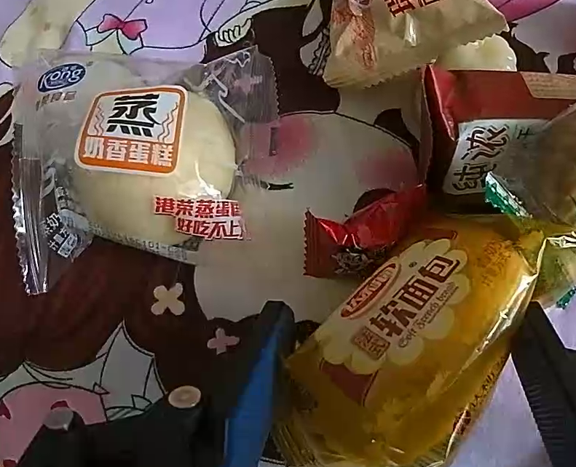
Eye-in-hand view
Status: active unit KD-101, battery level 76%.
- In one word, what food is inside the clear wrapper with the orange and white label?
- Cake
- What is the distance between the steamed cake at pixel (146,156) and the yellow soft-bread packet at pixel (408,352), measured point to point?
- 0.09 metres
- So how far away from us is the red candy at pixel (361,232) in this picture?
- 0.13 metres
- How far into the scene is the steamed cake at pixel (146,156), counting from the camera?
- 0.12 metres
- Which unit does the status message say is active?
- The active unit is KD-101.
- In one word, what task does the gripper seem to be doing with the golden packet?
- Grasping
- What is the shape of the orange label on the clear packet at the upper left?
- The label is a rectangle with rounded corners.
